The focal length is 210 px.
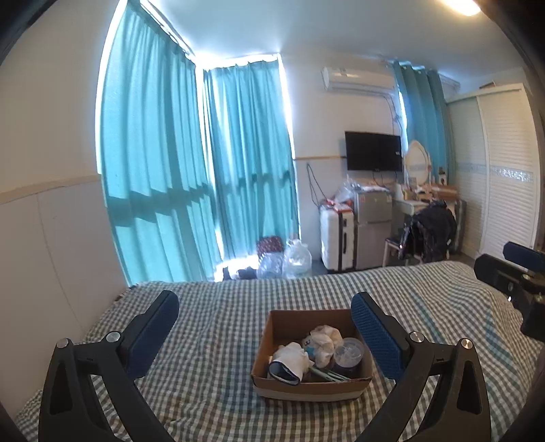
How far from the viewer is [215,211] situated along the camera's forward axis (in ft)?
7.607

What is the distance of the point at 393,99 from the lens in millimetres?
1812

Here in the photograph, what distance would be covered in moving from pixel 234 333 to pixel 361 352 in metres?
0.339

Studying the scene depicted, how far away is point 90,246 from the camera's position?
1.880 ft

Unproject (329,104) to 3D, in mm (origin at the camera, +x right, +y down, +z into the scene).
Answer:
(718, -1416, 1920)

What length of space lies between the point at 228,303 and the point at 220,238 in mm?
1834

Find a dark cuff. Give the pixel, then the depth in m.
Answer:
(284, 373), 0.296 m

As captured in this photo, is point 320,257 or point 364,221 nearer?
point 364,221

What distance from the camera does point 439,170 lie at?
1.901 metres

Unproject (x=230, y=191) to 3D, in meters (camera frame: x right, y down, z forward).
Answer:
(-0.382, -0.468, 2.333)

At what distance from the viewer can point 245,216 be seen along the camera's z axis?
2432 millimetres

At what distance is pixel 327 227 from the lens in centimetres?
191.6

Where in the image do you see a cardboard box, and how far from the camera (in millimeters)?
(307, 389), 290 millimeters

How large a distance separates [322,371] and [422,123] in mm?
2866

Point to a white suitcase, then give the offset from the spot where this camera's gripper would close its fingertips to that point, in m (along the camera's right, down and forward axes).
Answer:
(336,238), offset (0.681, 0.013, 1.789)

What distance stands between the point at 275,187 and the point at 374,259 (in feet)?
4.476

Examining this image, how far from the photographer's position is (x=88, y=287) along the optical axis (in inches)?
20.97

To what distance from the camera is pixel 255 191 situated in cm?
237.4

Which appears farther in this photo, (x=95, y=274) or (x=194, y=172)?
(x=194, y=172)

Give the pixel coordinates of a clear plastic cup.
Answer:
(347, 354)

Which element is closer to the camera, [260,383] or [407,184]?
[260,383]
